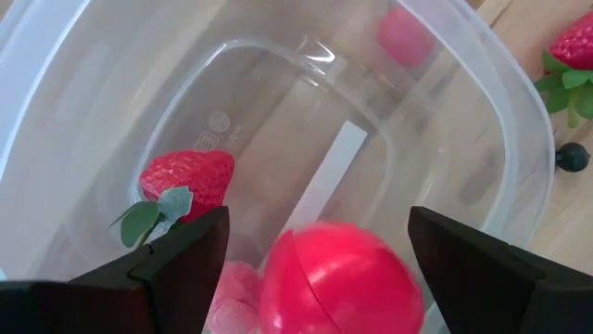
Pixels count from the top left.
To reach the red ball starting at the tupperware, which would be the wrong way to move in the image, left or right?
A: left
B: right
B: right

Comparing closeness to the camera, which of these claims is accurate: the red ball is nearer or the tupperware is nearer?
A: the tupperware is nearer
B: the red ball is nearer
B: the red ball is nearer

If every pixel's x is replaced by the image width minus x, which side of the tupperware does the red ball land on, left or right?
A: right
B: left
A: right

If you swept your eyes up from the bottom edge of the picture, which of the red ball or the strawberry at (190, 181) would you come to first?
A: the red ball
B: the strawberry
A: the red ball

